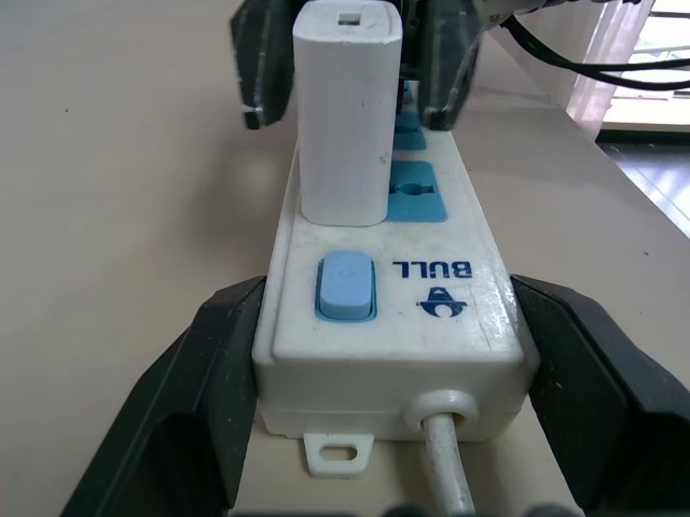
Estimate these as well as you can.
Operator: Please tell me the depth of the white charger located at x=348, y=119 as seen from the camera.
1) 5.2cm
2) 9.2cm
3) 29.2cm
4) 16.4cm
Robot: 2
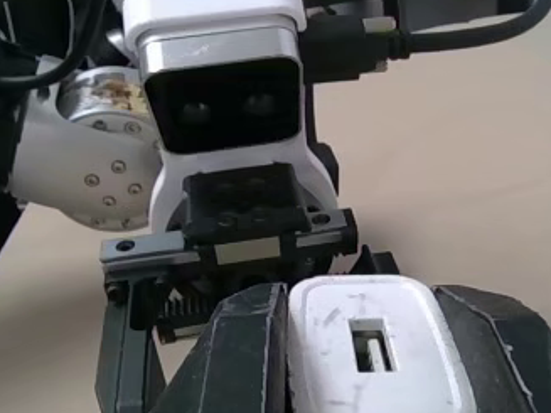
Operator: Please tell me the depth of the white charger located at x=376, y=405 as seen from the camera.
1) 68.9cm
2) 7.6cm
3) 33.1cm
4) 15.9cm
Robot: 2
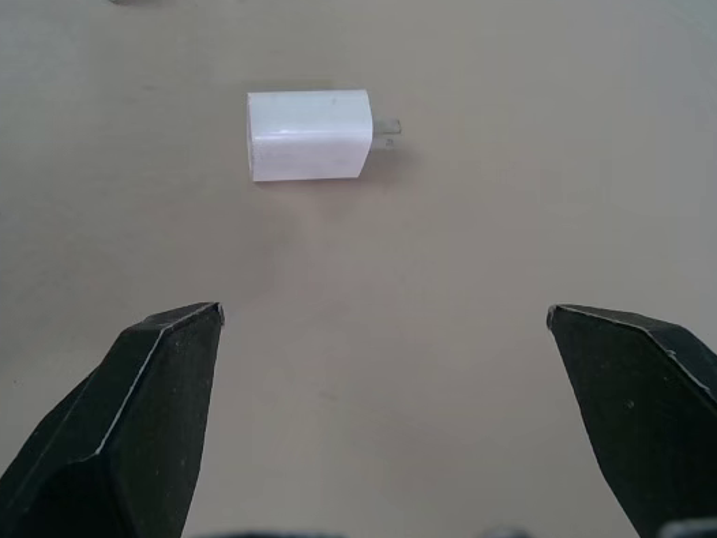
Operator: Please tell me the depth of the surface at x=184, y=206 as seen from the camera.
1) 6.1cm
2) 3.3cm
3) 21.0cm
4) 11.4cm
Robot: 3
